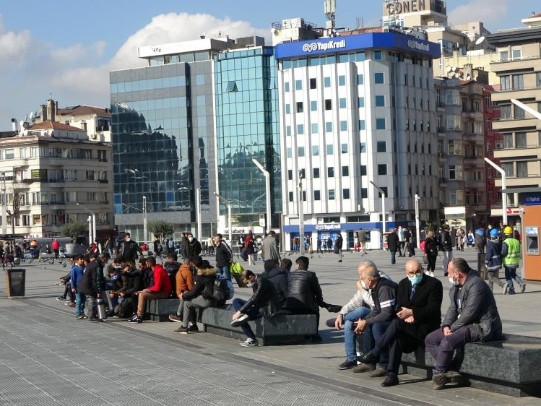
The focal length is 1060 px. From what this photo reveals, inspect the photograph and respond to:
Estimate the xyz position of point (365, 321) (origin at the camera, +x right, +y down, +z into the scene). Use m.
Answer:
(1.15, 1.43, 12.84)

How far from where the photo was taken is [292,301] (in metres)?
16.3

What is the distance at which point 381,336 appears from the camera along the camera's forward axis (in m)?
12.5

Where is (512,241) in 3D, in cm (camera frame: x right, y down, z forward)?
(587, 94, 2570)

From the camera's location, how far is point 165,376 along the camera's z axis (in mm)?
12945

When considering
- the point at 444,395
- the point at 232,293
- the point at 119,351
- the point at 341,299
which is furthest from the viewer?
the point at 341,299

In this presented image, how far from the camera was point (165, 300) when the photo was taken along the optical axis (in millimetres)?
21057

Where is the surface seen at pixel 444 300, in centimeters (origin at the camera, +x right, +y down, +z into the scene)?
(388, 216, 2361)

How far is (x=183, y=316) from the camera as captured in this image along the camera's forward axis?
1849 centimetres

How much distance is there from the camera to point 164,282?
2110cm

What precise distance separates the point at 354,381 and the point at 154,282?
9.59m

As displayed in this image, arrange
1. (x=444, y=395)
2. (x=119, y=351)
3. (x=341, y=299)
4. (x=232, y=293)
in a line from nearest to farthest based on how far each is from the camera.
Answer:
(x=444, y=395) → (x=119, y=351) → (x=232, y=293) → (x=341, y=299)

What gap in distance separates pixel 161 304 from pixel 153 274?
2.23 feet

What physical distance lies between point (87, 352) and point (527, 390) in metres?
7.46

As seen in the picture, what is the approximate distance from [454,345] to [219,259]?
20.4 m

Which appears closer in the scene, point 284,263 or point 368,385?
point 368,385

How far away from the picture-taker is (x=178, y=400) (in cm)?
1113

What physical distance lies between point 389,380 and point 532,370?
1.87 metres

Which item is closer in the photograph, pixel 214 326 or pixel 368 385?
pixel 368 385

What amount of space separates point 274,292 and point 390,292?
138 inches

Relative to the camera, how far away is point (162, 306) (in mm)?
21057

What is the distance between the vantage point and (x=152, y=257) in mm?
21764
